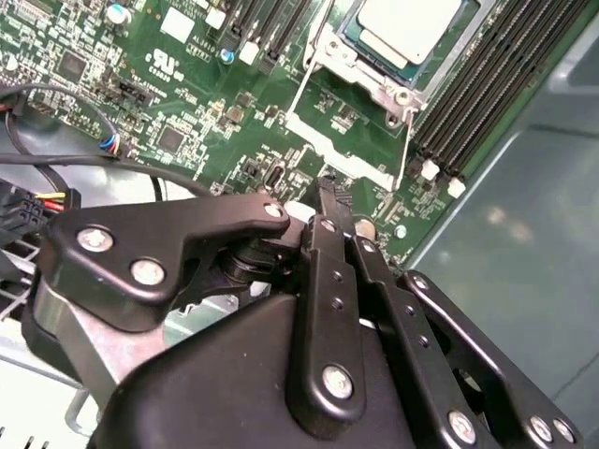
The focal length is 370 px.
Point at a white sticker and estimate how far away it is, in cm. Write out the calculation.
Pixel: (178, 25)
Opposite edges: (165, 18), (191, 32)
Size in pixels = sqrt((191 - 165)^2 + (32 - 18)^2) = 30 px
Physical size ≈ 1.4 cm
Depth = focal length * physical size / size in pixels = 370 * 1.4 / 30 = 17.3 cm
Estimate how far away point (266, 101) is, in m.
0.201
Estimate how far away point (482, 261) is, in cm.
19.0
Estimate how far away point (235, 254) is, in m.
0.111
